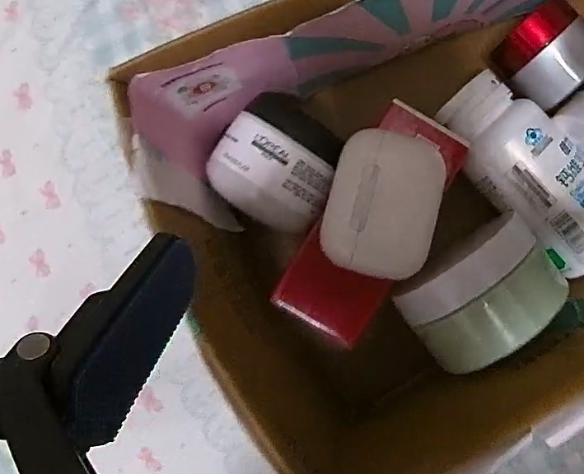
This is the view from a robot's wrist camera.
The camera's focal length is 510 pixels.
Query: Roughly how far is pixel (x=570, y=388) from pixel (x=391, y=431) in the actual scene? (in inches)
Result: 2.8 in
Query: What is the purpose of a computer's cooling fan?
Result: A cooling fan moves air through the computer to prevent its components from overheating.
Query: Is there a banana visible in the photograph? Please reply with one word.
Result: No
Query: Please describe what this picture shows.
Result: The picture shows an open cardboard box containing jars, a white bottle and other small items, resting on a pale floral-patterned surface, with part of a black gripper visible at the left.
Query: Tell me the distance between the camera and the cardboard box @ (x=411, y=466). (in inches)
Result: 6.1 in
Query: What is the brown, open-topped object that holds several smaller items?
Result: It is a cardboard box.
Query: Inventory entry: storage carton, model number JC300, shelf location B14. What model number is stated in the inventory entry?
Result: The stated model number is JC300.
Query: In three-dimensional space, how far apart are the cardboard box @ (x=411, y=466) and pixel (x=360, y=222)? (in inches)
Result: 3.3 in
